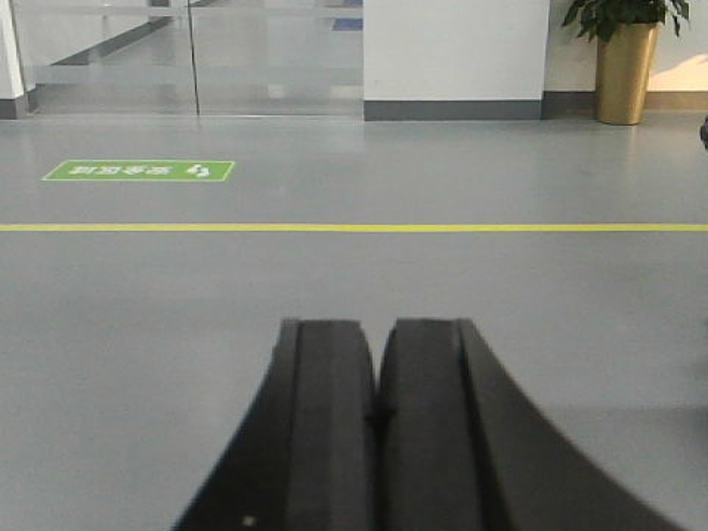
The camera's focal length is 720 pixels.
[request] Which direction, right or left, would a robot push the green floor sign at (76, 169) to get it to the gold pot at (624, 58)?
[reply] right
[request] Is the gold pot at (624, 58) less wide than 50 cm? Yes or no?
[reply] Yes
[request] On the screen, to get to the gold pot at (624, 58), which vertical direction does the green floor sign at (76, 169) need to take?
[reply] up
